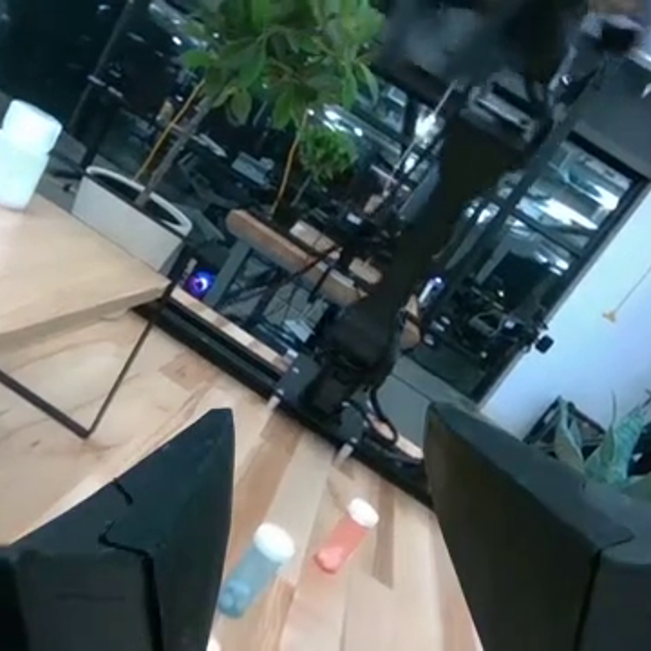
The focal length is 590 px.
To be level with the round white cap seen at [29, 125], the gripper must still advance 11 inches.
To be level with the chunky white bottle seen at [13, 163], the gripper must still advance 11 inches.
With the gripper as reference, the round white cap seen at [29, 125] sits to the left.
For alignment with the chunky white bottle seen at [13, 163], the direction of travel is left.
